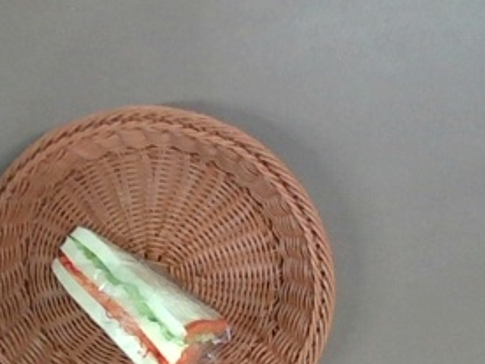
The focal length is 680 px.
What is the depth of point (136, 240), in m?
0.58
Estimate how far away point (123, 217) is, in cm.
57.4
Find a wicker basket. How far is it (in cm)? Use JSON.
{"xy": [257, 201], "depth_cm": 56.3}
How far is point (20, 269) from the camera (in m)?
0.58
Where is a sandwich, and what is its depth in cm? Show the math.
Position in the image: (137, 306)
Opposite edges: (111, 340), (157, 273)
Size in pixels = sqrt((157 - 111)**2 + (340 - 273)**2) = 81 px
True size ~ 6.1 cm
Distance from the camera = focal length * true size / size in pixels = 680 * 6.1 / 81 = 51.2 cm
